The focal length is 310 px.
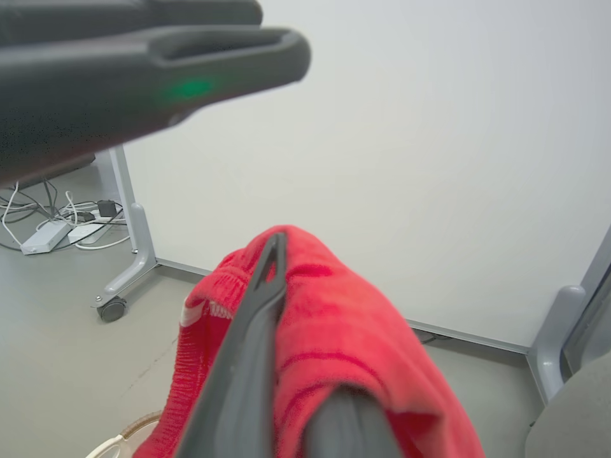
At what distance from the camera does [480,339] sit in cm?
65.3

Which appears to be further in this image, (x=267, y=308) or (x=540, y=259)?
(x=540, y=259)

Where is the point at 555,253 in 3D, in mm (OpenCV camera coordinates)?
(423, 42, 531)

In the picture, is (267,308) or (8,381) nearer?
(267,308)

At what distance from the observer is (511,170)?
496 millimetres

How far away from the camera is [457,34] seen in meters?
0.439

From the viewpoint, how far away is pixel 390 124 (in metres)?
0.520

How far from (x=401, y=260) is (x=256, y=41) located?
590 mm

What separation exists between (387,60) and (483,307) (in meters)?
0.489

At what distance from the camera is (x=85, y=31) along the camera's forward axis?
0.241 feet

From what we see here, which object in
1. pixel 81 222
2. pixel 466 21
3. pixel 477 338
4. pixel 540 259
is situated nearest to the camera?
pixel 466 21

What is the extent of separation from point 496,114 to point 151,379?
2.557 feet

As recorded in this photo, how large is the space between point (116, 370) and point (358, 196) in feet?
2.007

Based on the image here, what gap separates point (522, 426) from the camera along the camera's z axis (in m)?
0.565

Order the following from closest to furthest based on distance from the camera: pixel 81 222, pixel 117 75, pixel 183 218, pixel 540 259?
pixel 117 75, pixel 540 259, pixel 183 218, pixel 81 222

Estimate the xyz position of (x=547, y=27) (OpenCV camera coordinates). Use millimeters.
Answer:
(321, -267, 405)

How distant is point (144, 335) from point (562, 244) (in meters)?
0.859

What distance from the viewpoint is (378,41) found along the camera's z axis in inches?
18.56

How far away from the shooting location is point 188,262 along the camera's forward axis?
32.27 inches

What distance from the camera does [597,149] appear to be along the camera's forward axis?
1.470ft

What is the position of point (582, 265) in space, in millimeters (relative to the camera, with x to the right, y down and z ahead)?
(466, 62, 527)

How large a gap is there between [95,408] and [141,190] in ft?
1.577

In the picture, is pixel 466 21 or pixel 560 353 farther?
pixel 560 353
